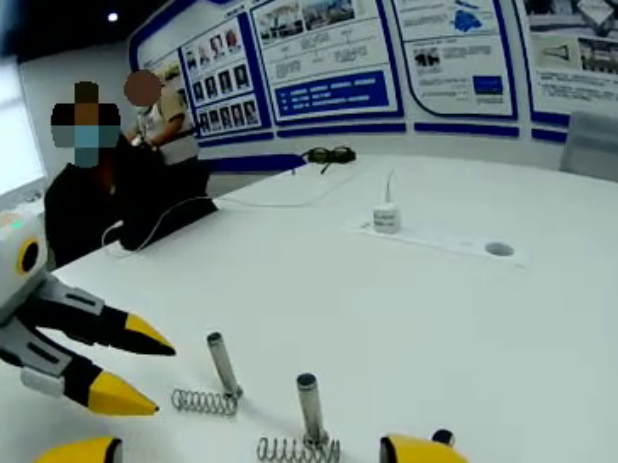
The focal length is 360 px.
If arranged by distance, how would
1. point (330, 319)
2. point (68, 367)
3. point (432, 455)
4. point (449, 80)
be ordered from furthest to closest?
point (449, 80), point (330, 319), point (68, 367), point (432, 455)

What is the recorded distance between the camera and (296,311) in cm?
35.9

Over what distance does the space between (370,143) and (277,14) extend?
1268 millimetres

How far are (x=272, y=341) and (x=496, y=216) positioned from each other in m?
0.430

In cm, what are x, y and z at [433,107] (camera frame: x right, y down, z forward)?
(80.0, -78.6, 206.9)

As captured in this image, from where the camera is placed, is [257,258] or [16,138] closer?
[257,258]

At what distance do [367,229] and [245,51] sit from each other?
2.852 meters

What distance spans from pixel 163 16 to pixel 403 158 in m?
3.657

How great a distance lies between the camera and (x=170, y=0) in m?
3.116

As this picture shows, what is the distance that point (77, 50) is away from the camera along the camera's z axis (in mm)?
3578

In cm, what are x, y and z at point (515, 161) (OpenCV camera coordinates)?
(123.6, -43.9, 185.1)

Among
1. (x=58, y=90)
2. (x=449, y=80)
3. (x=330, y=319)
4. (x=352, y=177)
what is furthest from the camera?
(x=58, y=90)

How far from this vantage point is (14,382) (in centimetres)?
26.9

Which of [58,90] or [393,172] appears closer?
[393,172]

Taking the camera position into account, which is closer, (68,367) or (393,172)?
(68,367)

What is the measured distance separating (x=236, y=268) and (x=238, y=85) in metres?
2.999

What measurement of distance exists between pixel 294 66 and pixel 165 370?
2724 mm

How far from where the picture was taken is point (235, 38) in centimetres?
283.2

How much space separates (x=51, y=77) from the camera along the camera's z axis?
339.5 centimetres

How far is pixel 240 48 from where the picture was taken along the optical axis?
2854 mm

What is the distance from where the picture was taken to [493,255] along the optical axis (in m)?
0.415

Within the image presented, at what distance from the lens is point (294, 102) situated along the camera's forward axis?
108.91 inches

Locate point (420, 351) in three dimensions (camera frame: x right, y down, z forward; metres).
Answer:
(0.095, 0.097, 0.276)
